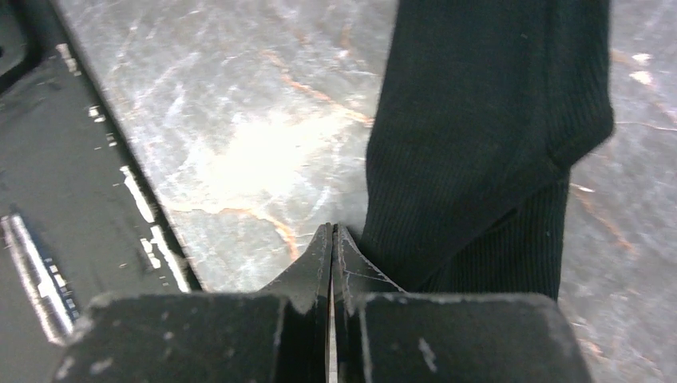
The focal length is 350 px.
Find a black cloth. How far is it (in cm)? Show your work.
Position in the image: (494, 113)
Edge pixels: (370, 140), (592, 148)
Apparent size = √((592 - 370)² + (148 - 140)²) = 222 px
True size ≈ 9.0 cm
Distance from the camera = focal length · true size / apparent size = 350 · 9.0 / 222 = 14.2 cm
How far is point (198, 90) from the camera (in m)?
0.161
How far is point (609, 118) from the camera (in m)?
0.137
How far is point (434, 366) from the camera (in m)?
0.030
